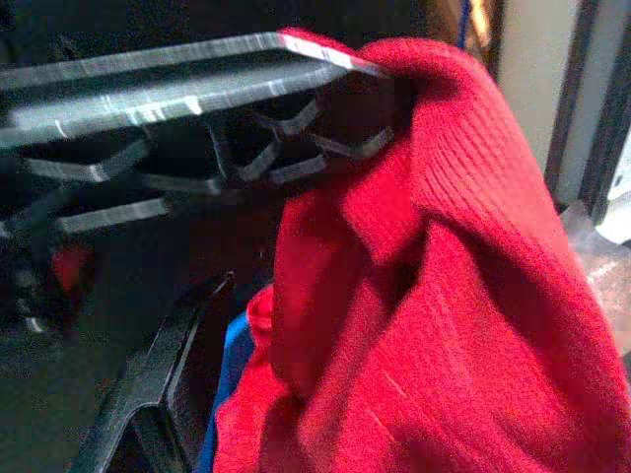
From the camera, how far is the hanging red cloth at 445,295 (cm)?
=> The hanging red cloth at 445,295 sits about 6.2 centimetres away.
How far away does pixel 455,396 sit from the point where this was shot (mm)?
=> Close to 63 millimetres.
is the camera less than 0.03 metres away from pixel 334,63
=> no
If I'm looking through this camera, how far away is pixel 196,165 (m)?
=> Maybe 0.064 metres.
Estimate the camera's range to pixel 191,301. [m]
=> 0.091 metres or so.
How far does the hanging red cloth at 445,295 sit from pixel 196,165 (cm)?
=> Approximately 4.5 centimetres.
